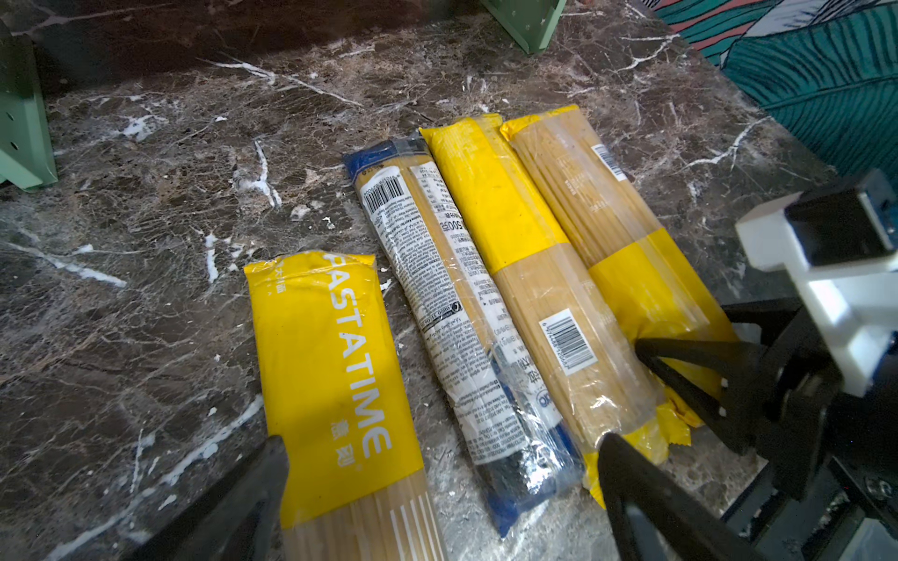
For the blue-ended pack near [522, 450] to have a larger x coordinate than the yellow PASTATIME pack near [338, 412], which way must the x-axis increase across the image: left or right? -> Right
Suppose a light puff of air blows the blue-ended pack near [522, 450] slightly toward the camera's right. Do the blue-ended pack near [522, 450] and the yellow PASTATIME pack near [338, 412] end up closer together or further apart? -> Further apart
